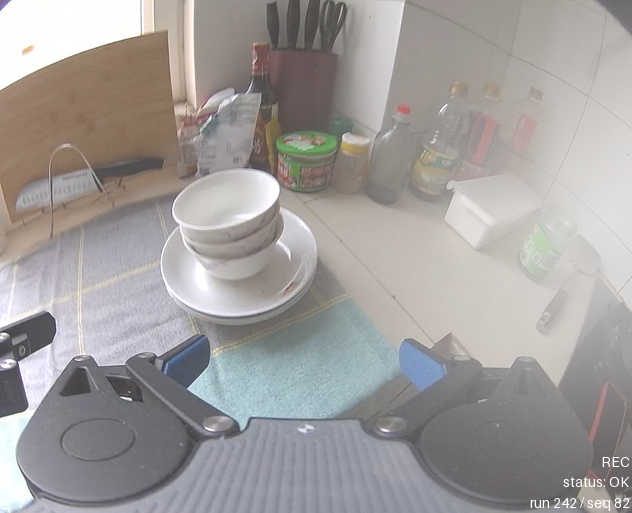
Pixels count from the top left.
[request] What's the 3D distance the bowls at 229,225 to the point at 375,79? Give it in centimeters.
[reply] 38.0
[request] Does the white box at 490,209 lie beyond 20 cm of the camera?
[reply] Yes
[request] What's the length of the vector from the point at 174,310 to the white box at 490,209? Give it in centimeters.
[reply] 48.3
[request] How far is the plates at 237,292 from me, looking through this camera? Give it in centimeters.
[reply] 32.8
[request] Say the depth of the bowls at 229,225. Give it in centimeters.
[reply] 25.3
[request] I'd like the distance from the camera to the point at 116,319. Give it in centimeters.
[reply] 29.9
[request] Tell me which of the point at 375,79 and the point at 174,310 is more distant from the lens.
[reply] point at 375,79
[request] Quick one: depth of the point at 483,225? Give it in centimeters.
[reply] 40.8
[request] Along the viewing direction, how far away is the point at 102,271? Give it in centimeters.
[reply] 34.7
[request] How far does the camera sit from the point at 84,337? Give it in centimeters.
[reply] 27.6
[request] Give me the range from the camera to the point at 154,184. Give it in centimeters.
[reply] 49.6
